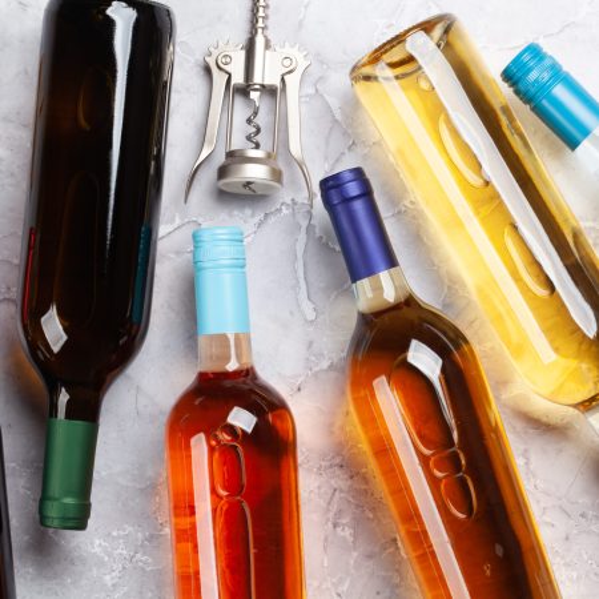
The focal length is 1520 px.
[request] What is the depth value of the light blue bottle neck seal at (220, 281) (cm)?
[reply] 82.4cm, roughly.
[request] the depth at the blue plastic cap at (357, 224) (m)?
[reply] Its depth is about 0.827m.
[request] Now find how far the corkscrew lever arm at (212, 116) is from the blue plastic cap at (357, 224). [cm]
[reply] Looks like 15.6cm.
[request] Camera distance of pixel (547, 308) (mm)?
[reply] I'd estimate 887mm.
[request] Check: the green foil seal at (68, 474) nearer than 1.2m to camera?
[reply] yes
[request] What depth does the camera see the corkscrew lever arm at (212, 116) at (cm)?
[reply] Estimated at 93.6cm.
